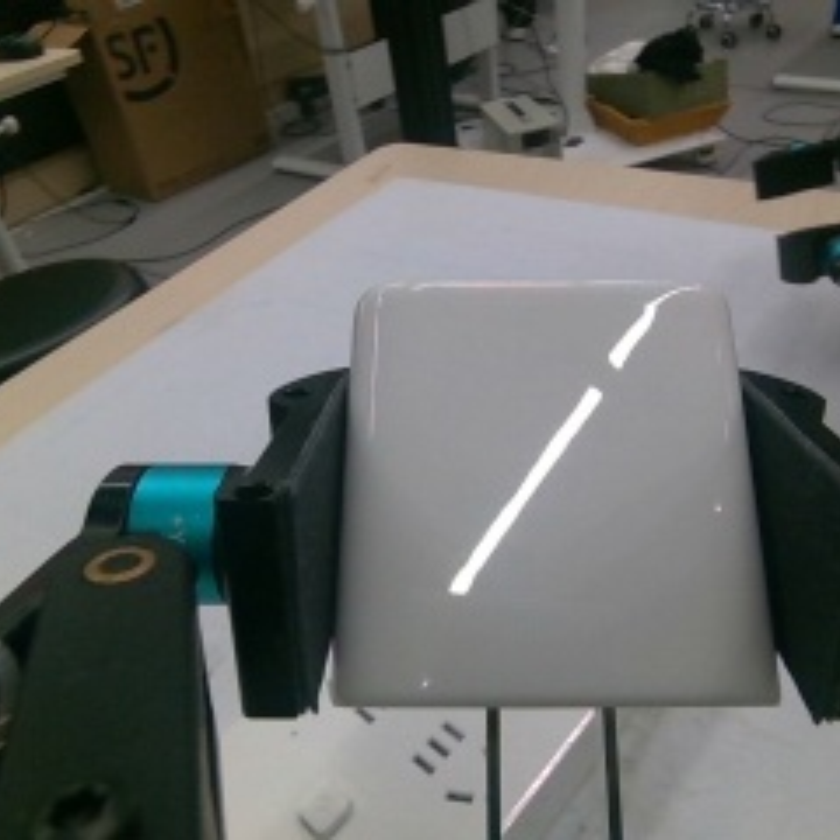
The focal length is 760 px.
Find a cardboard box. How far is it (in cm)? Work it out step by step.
Position in the image: (162, 82)
Edges: (77, 114), (245, 53)
Size in pixels = sqrt((245 - 77)^2 + (114 - 53)^2) = 179 px
Real size: about 58.2 cm
Distance = focal length * real size / size in pixels = 760 * 58.2 / 179 = 247.1 cm
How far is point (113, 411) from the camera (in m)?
0.42
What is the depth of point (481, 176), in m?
0.66
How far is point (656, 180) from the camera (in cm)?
60.6
